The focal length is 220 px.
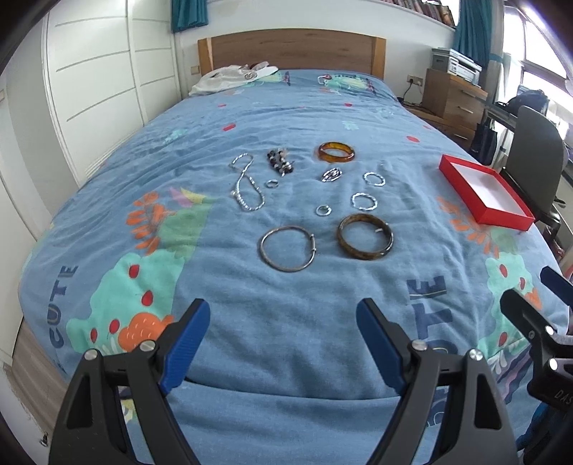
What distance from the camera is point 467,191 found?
30.8 cm

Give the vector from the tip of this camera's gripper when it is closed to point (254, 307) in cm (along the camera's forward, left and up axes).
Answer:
(8.4, 2.9, -3.3)

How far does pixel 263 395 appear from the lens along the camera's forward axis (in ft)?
0.543

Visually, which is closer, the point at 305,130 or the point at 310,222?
the point at 310,222

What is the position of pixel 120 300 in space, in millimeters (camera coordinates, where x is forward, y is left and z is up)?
(218, 209, -77)

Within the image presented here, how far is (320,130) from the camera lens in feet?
1.701

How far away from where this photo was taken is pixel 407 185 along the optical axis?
0.337 m

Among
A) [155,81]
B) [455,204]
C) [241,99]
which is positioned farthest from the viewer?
[155,81]

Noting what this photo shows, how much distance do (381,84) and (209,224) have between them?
1616 millimetres

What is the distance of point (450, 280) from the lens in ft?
0.721

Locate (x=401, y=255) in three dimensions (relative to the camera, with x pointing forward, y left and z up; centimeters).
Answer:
(24.9, -14.8, -1.9)

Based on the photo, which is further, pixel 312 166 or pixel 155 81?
pixel 155 81

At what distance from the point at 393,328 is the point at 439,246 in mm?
247

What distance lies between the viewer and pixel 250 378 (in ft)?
0.564

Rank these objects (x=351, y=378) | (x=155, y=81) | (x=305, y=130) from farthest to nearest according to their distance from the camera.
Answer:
(x=155, y=81), (x=305, y=130), (x=351, y=378)

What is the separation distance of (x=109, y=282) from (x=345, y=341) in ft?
1.023

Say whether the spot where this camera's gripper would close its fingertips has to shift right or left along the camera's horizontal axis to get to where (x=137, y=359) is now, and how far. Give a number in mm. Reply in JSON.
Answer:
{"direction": "left", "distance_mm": 53}

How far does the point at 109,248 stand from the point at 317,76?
1512 mm

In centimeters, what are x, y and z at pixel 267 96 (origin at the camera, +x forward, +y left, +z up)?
(89.6, 7.8, 69.8)

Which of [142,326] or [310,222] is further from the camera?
[310,222]

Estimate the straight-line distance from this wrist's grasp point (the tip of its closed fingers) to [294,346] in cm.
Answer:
8.7

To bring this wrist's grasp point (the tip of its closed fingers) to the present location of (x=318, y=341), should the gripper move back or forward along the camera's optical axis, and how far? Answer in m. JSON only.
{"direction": "forward", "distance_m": 0.060}

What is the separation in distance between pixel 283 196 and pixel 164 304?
0.226 meters

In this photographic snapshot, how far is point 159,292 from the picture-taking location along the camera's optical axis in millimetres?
230

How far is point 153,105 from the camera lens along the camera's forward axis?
122.1cm

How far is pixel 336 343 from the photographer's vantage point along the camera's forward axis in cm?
18.9

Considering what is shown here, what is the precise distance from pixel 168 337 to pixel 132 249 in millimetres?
273
